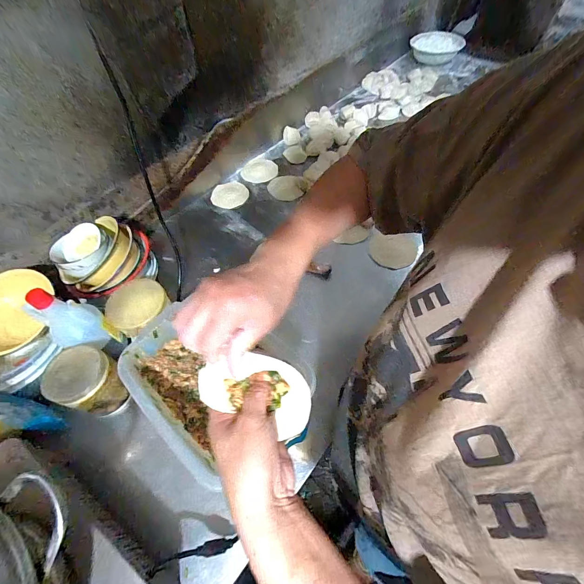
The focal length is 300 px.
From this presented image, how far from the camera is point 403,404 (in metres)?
0.24

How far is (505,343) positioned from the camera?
18.6 cm

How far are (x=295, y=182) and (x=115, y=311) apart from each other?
2.033ft

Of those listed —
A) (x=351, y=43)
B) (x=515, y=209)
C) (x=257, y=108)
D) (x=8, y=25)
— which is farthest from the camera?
(x=351, y=43)

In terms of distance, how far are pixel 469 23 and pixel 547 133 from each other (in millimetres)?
2042

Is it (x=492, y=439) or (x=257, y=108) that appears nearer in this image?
(x=492, y=439)

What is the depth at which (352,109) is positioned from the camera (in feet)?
3.69

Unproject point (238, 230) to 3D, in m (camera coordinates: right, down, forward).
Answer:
(-0.149, -0.173, 0.834)

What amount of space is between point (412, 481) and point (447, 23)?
6.843 feet

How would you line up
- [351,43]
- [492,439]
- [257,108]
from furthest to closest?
[351,43], [257,108], [492,439]

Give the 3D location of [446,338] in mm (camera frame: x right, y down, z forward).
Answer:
(118, 36, 229)

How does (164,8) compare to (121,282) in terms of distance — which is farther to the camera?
(121,282)

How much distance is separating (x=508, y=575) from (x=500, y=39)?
6.192ft

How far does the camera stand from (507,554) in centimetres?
15.8

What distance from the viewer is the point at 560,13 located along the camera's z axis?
132.5 centimetres

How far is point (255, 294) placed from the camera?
0.830 ft

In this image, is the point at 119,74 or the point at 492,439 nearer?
the point at 492,439

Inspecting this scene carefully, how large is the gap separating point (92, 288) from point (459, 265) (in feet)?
2.25

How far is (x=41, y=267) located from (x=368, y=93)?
4.169 ft

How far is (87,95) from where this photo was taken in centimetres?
58.1

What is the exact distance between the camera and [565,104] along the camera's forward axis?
0.624 feet

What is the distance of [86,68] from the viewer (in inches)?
21.76

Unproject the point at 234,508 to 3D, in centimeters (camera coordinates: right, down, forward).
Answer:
(-4.1, 15.4, 21.2)
